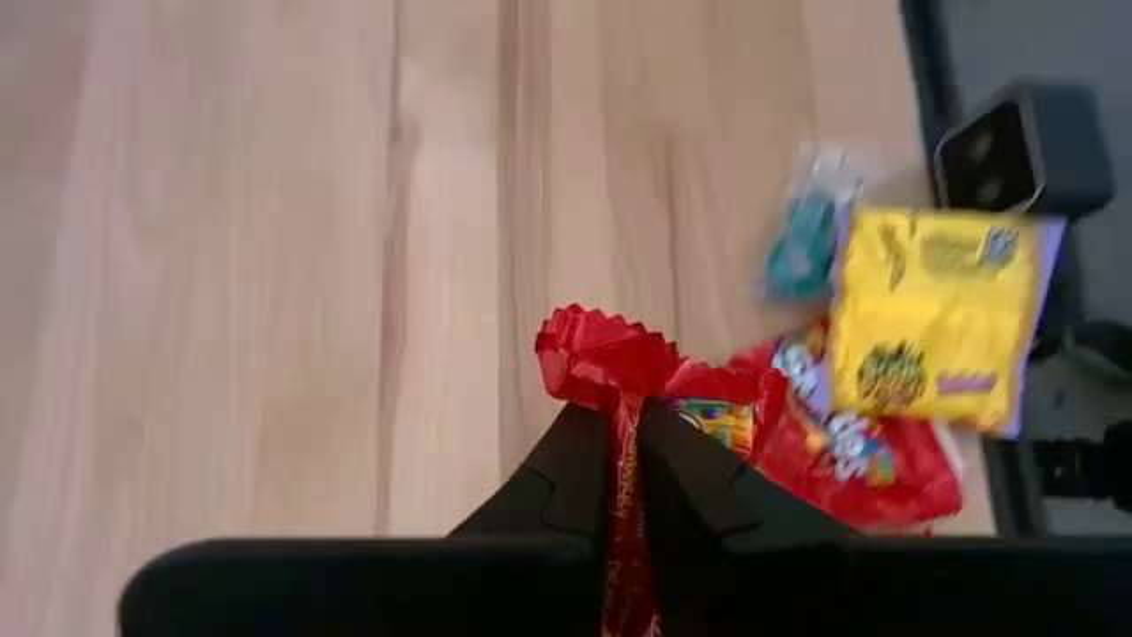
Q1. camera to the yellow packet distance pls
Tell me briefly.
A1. About 209 mm.

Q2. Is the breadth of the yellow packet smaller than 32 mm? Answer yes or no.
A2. no

